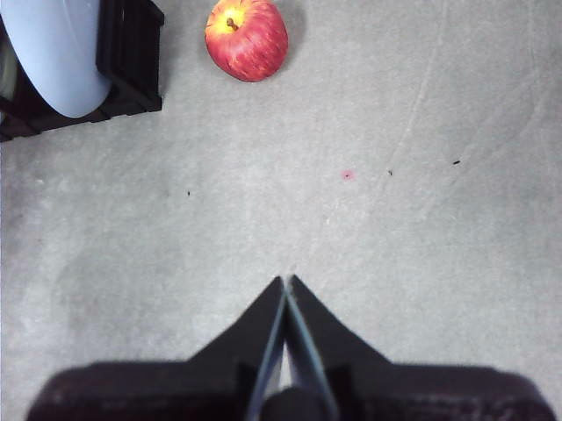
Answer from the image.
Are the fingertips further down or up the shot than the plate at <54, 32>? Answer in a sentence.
In the shot, the fingertips appear further down.

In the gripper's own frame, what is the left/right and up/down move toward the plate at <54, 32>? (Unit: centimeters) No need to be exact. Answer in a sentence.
Aligning the claw with the plate at <54, 32> in the gripper frame takes 18 cm left and 9 cm up.

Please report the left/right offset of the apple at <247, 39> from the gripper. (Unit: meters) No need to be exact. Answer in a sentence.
The lateral move that lines the hand up with the apple at <247, 39> is 0.03 m left.

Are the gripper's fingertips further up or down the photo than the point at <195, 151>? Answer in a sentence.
In the photo, the gripper's fingertips appear further down.

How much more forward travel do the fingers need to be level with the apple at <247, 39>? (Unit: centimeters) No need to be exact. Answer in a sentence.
For the fingertips to be even with the apple at <247, 39>, the arm must advance 26 cm.

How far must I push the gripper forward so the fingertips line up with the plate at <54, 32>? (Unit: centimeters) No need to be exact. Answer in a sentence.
The approach depth from the fingertips to the plate at <54, 32> is about 21 cm.

